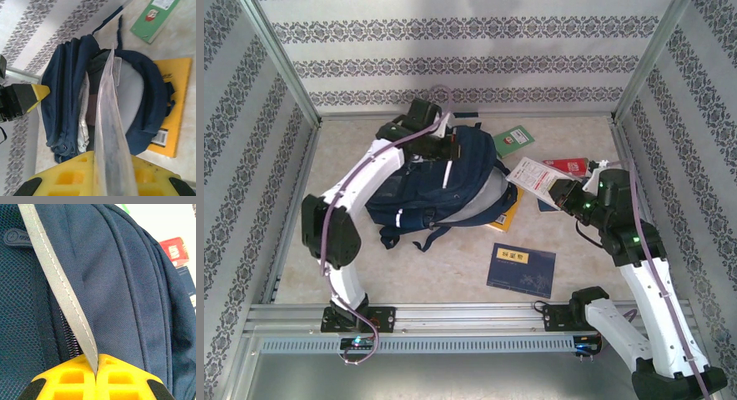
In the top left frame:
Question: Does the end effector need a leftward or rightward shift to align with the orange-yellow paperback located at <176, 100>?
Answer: right

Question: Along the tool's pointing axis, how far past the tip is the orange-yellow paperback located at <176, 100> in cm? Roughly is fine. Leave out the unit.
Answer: 24

